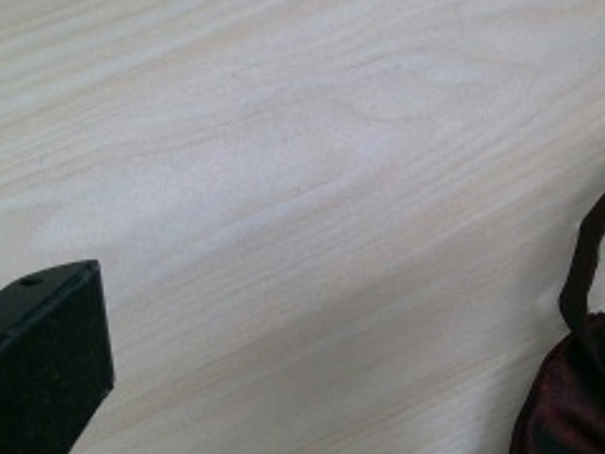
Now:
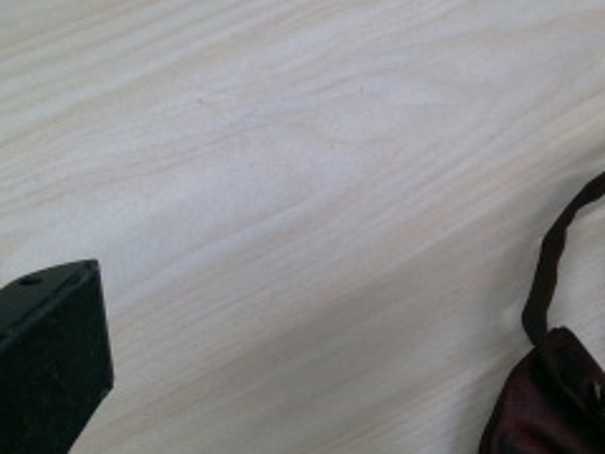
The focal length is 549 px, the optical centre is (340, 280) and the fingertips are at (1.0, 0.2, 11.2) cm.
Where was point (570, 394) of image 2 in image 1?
out of view
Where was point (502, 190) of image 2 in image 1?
[541, 171]
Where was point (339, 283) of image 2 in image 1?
[371, 262]
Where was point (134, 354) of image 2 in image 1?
[164, 328]
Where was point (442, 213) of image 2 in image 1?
[478, 193]
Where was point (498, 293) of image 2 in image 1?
[534, 276]
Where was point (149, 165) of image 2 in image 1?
[182, 138]
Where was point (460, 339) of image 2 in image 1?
[494, 322]
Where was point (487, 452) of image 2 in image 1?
[522, 437]
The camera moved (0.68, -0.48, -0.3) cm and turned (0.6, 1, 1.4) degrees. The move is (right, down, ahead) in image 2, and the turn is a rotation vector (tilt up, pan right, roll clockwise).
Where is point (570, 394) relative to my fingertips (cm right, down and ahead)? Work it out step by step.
Match in image 1: out of view, so can't triangulate
Depth by eye ≈ 14.3 cm
Right of the camera = (x - centre x) * depth / focal length = (570 - 340) * 14.3 / 549 = 6.0 cm
Down from the camera = (y - centre y) * depth / focal length = (394 - 280) * 14.3 / 549 = 3.0 cm
Offset = (right, down, depth) - fingertips = (6.0, 3.0, 14.3) - (1.0, 0.2, 11.2) = (5.0, 2.8, 3.1) cm
Would the fingertips close on that exact spot? no
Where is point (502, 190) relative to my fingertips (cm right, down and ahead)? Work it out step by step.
Match in image 1: (541, 171)
Lens distortion: small
Corrected for the turn = (541, 171) rotated by (-0.6, -1, -1.4) degrees = (527, 173)
Shift in x = 527 - 502 = 25 px
Pixels from centre = 527 - 340 = 187 px
Depth = (focal length * move right - pixels from centre * move ahead) / shift = (549 * 0.68 - 187 * (-0.3)) / 25 = (373.32 - (-56.1)) / 25 = 429.42 / 25 = 17.2 cm
Right of the camera = (x - centre x) * depth / focal length = (502 - 340) * 17.2 / 549 = 5.1 cm
Down from the camera = (y - centre y) * depth / focal length = (190 - 280) * 17.2 / 549 = -2.8 cm
Offset = (right, down, depth) - fingertips = (5.1, -2.8, 17.2) - (1.0, 0.2, 11.2) = (4.1, -3.0, 6.0) cm
Would the fingertips close on that exact spot? no
